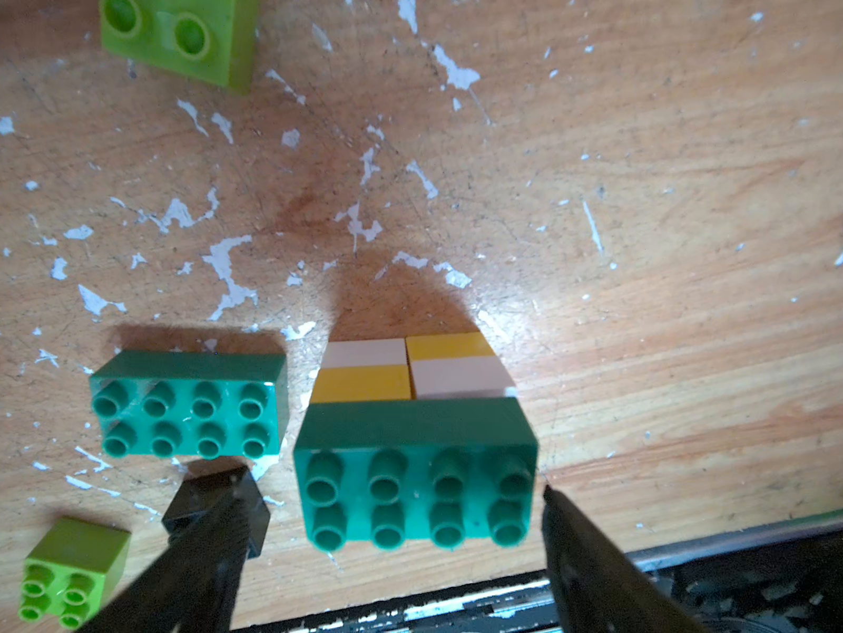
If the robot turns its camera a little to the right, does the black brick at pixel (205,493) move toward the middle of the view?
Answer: no
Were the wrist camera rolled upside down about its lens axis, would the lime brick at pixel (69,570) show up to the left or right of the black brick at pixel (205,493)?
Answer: right
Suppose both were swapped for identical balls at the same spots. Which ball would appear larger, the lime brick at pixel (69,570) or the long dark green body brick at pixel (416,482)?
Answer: the long dark green body brick
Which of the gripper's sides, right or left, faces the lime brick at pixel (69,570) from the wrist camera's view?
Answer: left
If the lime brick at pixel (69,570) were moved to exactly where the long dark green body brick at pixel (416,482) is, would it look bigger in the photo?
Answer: yes
